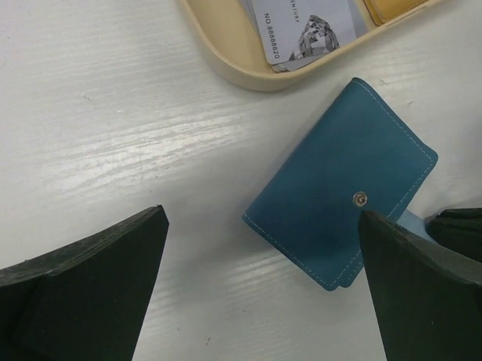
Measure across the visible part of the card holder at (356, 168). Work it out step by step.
Physical size ≈ 10.4 cm
Edge pixels: (289, 258), (400, 119)
Size in pixels = sqrt((400 - 289)^2 + (258 - 119)^2) = 178 px
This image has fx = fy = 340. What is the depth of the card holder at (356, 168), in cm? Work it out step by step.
Depth = focal length * physical size / size in pixels = 340 * 10.4 / 178 = 19.9 cm
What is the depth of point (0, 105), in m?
0.181
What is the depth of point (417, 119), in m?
0.221
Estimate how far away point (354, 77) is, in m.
0.203
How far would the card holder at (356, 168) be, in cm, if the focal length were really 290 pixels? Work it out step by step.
Depth = focal length * physical size / size in pixels = 290 * 10.4 / 178 = 16.9 cm
